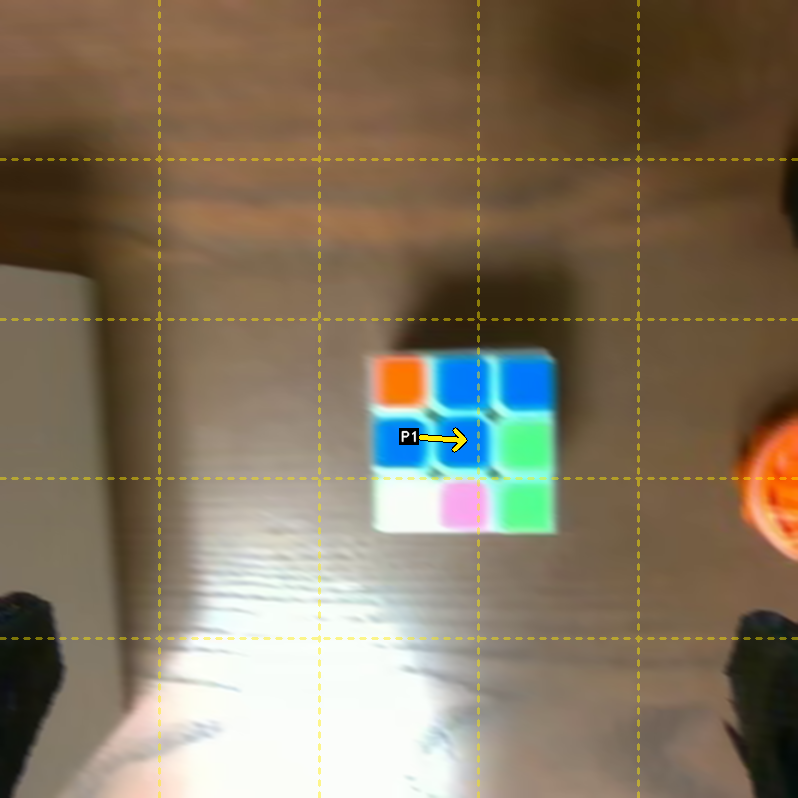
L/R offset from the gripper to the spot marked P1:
2 cm right
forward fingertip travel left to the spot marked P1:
12 cm
